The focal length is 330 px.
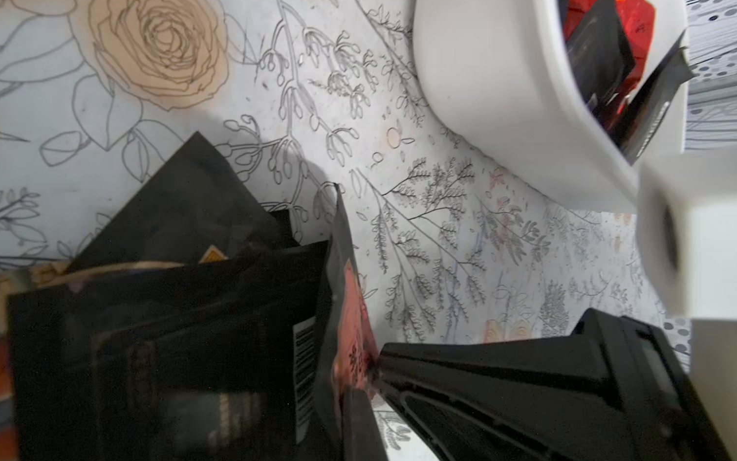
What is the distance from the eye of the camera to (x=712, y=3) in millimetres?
536

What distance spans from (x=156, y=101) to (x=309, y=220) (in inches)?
2.40

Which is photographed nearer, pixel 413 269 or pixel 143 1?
pixel 143 1

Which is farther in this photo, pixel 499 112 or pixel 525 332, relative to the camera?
pixel 525 332

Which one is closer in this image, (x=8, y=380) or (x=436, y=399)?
(x=8, y=380)

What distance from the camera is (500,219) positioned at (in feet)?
0.725

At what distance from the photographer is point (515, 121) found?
14.5cm

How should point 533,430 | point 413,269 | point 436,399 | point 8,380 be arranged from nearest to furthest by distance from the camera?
point 8,380
point 533,430
point 436,399
point 413,269

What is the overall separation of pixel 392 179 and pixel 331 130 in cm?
3.8

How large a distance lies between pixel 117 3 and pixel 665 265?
0.151 m

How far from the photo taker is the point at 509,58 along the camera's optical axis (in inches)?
4.72

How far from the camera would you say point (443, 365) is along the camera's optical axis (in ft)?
0.431

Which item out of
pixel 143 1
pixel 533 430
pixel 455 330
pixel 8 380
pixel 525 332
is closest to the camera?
pixel 8 380

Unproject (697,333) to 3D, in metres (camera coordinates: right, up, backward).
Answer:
(0.099, -0.029, -0.112)

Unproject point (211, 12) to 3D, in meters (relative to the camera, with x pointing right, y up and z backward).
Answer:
(-0.049, 0.064, -0.096)

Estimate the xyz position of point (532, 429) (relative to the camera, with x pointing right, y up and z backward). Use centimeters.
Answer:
(4.9, -5.6, -10.7)

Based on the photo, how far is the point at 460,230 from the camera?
0.192m

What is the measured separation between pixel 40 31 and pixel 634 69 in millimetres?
286

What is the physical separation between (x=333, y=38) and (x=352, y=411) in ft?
0.401

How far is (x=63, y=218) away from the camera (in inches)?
2.93

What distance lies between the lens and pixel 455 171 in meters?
0.186

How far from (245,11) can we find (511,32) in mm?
89

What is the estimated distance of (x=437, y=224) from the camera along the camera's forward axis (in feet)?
0.583
